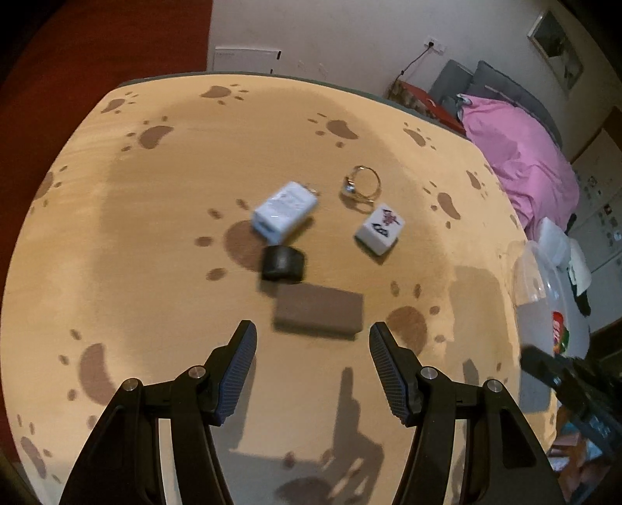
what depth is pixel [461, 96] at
Approx. 41.4 in.
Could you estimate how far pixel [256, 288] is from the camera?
Approx. 6.3 in.
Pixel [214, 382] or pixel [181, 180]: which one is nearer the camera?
Pixel [214, 382].
